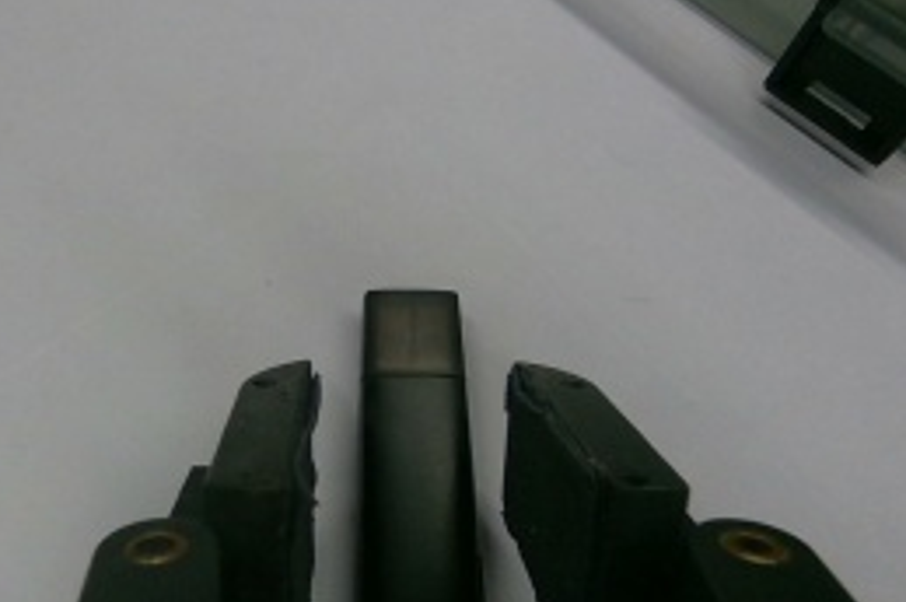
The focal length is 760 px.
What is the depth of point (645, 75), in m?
0.156
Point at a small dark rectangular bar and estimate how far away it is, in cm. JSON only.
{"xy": [414, 488], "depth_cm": 10.9}
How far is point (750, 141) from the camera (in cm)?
14.9
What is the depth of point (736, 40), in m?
0.160
